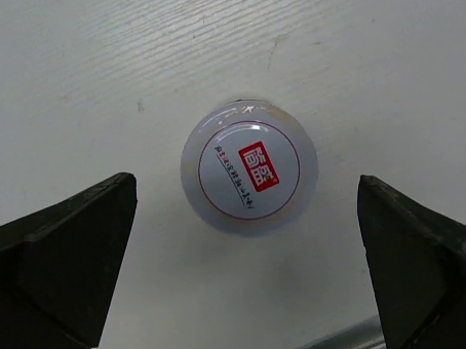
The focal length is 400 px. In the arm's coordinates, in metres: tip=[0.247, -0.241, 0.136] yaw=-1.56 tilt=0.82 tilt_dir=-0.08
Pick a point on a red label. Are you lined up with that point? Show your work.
Red label: pixel (254, 155)
Going straight down, the gripper lands at: (241, 171)
Gap right in the image ≈ 0.006 m
Gap up in the image ≈ 0.008 m
Image right, in the arm's axes = (cos(yaw), sin(yaw)) = (cos(-1.56), sin(-1.56)) = (0.011, -1.000)
Image up, in the arm's axes = (-sin(yaw), cos(yaw)) = (1.000, 0.011)
Move = gap right · image right + gap up · image up = 0.006 · (0.011, -1.000) + 0.008 · (1.000, 0.011) = (0.008, -0.006) m
Goal = tip + move = (0.247, -0.241) + (0.008, -0.006) = (0.255, -0.247) m
Distance to move = √(0.008² + (-0.006)²) = 0.010 m
Lined up (within 0.02 m)? 0.010 < 0.02, so yes
